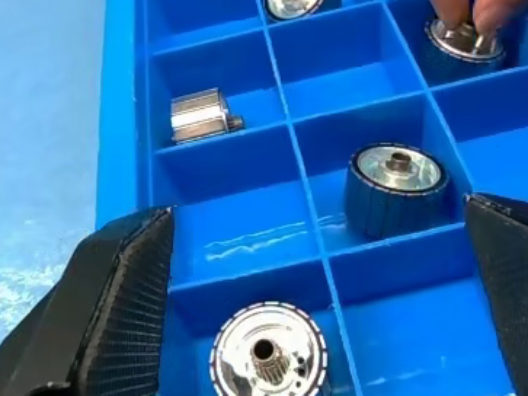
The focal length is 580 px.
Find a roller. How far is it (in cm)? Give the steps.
Position in the image: (266, 369)
Opposite edges: (211, 373), (328, 367)
Apparent span = sqrt((328 - 211)**2 + (373 - 367)**2) = 117 px
Real span ~ 3.4 cm
Distance = focal length * real span / apparent span = 580 * 3.4 / 117 = 16.9 cm
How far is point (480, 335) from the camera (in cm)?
18.1
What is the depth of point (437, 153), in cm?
20.9
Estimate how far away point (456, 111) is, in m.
0.216
